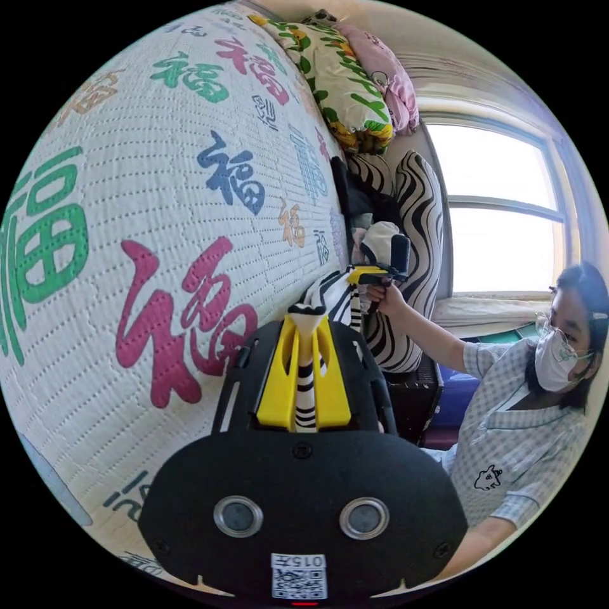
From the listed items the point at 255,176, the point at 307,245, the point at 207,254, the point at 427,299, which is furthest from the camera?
the point at 427,299

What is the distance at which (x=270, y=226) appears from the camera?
0.574ft

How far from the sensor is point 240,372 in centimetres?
7.8

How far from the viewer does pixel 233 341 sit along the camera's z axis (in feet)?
0.44

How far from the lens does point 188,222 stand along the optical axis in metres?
0.10

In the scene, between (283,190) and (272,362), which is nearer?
(272,362)

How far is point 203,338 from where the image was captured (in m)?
0.11

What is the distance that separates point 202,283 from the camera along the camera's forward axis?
4.27 inches

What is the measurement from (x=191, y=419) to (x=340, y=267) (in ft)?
1.25

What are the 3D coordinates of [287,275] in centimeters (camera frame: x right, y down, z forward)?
(-2.1, -4.2, 20.5)

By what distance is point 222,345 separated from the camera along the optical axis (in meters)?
0.12

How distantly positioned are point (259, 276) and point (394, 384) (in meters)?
0.76

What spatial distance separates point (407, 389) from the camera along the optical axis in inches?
25.65

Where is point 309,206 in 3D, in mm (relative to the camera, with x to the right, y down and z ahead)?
(7, -171, 262)

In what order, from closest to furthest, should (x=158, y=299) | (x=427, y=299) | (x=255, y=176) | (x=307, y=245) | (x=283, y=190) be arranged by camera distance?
(x=158, y=299) < (x=255, y=176) < (x=283, y=190) < (x=307, y=245) < (x=427, y=299)

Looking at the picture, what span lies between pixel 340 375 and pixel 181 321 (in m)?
0.10

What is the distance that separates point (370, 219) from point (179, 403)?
2.008 ft

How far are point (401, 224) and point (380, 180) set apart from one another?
0.916ft

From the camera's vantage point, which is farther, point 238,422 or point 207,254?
point 207,254

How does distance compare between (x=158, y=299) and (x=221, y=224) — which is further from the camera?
(x=221, y=224)

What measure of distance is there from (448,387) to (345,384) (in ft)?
2.85

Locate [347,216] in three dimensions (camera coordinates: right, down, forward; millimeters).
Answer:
(128, -287, 486)

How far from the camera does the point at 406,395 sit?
0.66m
